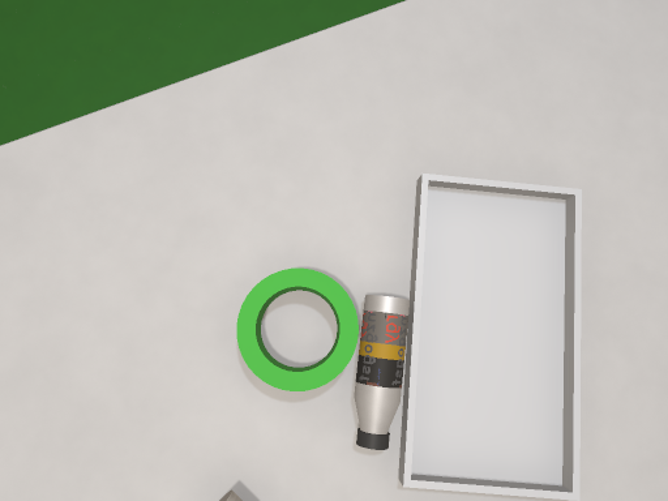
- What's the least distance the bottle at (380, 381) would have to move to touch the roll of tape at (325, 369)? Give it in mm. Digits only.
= 5
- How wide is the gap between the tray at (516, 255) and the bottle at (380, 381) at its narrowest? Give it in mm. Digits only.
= 4
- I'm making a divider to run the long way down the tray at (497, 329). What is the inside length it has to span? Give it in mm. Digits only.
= 285
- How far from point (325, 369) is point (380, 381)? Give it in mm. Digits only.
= 51
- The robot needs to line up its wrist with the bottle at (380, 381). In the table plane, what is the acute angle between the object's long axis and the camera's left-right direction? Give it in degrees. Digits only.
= 83
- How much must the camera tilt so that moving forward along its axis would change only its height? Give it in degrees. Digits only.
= 9
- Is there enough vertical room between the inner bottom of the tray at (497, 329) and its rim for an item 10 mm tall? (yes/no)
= Yes
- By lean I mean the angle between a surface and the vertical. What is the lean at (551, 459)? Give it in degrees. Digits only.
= 90
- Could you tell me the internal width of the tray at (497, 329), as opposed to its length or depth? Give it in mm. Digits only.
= 151
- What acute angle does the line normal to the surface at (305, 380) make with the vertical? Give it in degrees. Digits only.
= 0
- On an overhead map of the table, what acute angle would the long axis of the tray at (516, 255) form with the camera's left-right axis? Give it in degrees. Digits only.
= 85
